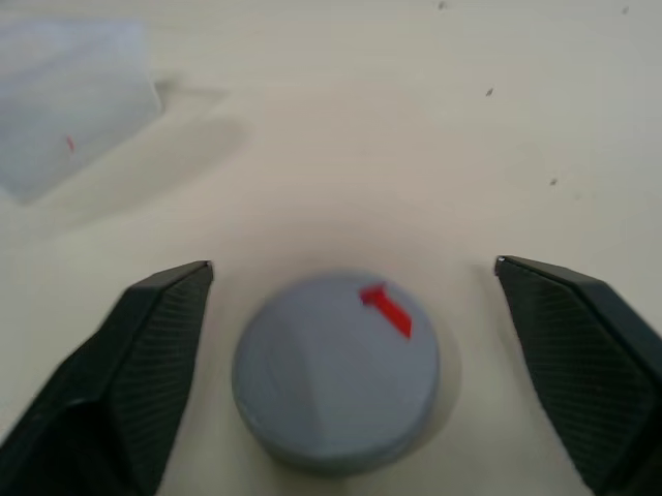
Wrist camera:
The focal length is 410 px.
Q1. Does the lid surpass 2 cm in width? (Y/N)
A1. Y.

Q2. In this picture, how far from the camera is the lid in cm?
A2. 7.9 cm.

